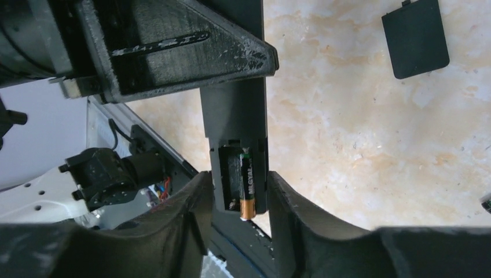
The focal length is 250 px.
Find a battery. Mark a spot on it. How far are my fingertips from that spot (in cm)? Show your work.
Where the fingertips would meet: pixel (238, 175), depth ≈ 14.9 cm
Battery: pixel (248, 201), depth ≈ 15.8 cm
Ahead = object depth - fingertip depth = 15.8 - 14.9 = 0.9 cm
Right of the fingertips ≈ 0.6 cm
Down from the fingertips ≈ 1.8 cm
Distance = √(ahead² + right² + down²) = √(0.9² + 0.6² + 1.8²) = 2.1 cm
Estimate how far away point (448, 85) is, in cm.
19.8
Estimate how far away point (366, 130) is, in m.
0.24
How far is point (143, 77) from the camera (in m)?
0.13
